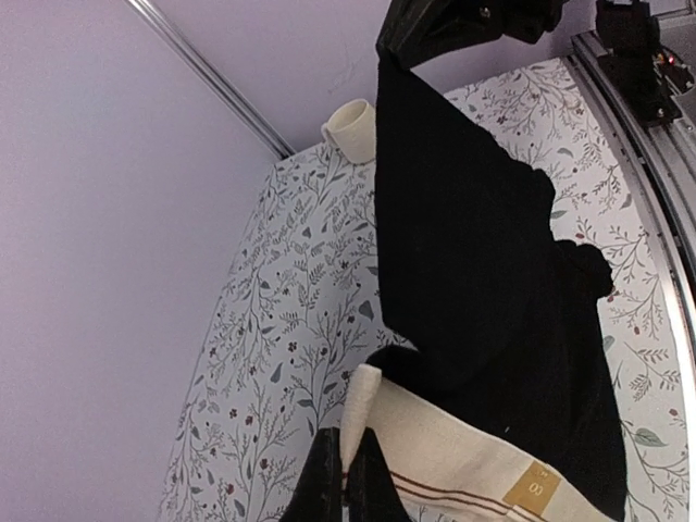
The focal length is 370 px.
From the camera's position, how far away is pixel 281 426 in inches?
17.69

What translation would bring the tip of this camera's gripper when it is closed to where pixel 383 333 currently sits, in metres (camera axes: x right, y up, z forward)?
(0.047, -0.043, 0.353)

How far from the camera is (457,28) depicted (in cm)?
16.9

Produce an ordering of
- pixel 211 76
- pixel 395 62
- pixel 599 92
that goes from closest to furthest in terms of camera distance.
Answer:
1. pixel 395 62
2. pixel 599 92
3. pixel 211 76

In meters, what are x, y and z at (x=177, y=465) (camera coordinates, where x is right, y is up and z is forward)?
(-0.278, -0.350, 0.507)

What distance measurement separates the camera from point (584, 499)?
0.684 ft

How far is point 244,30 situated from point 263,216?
0.413m

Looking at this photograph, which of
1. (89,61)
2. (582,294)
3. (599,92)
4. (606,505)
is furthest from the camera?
(89,61)

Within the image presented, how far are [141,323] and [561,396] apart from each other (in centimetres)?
60.4

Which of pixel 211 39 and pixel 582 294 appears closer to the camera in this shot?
pixel 582 294

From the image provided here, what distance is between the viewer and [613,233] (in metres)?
0.335

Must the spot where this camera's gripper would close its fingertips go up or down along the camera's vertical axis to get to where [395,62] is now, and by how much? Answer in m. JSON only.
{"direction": "up", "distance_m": 0.141}

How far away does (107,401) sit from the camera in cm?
47.1

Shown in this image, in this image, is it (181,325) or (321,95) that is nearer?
(181,325)

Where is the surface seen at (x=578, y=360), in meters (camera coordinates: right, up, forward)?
(0.209, -0.094, 0.280)

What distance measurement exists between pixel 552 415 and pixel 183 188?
0.703 meters

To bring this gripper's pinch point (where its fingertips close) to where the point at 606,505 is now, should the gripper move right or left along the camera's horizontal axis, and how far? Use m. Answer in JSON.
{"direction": "right", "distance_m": 0.208}

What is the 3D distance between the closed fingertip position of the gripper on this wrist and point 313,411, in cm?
37.2

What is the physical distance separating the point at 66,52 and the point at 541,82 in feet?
2.799

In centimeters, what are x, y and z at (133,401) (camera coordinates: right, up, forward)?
(-34.6, -23.9, 50.8)

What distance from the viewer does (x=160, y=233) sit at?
24.49 inches

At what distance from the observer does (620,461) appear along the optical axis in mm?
213

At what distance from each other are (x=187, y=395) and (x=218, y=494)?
0.208 metres

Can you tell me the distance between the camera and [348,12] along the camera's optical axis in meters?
0.615

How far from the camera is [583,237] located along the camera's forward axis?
356 mm

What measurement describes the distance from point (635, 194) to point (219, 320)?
2.259 feet

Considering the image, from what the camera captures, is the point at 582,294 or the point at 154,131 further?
the point at 154,131
